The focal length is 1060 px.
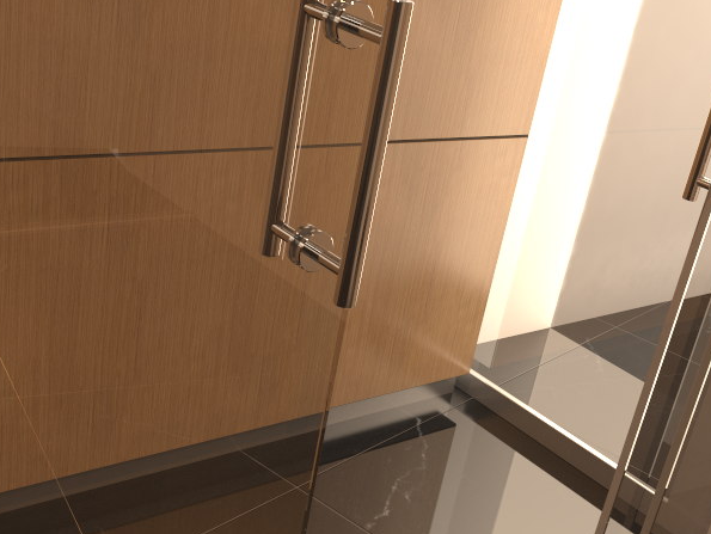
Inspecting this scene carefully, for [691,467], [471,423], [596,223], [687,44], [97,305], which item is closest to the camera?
[97,305]

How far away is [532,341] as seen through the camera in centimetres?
340

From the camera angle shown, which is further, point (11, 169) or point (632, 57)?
point (632, 57)

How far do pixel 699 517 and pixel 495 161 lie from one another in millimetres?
1403

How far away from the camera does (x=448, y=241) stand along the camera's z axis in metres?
3.21

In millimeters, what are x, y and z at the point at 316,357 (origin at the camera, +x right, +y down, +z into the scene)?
(-46, 106, 1233)

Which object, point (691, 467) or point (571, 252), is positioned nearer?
point (691, 467)

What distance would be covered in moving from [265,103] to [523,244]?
7.95 ft

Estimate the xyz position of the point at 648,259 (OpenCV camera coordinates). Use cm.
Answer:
(84, -2, 303)

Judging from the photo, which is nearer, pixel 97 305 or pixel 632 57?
pixel 97 305

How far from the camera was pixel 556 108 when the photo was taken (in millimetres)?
3227

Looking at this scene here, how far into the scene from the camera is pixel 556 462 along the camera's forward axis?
331 centimetres

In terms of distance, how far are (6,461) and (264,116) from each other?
0.42 m

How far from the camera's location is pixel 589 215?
3172 millimetres

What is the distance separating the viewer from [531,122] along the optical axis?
323 cm

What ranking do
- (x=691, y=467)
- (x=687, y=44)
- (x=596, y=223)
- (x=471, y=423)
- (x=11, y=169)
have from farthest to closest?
(x=471, y=423)
(x=596, y=223)
(x=687, y=44)
(x=691, y=467)
(x=11, y=169)

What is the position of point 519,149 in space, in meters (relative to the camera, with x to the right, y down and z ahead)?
(0.50, -0.36, 3.25)

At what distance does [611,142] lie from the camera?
10.1ft

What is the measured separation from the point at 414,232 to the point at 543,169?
498mm

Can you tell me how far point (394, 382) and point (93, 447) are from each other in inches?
89.9

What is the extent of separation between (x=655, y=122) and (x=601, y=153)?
0.66 feet

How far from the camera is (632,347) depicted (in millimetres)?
3098

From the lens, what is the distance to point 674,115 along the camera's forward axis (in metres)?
2.92
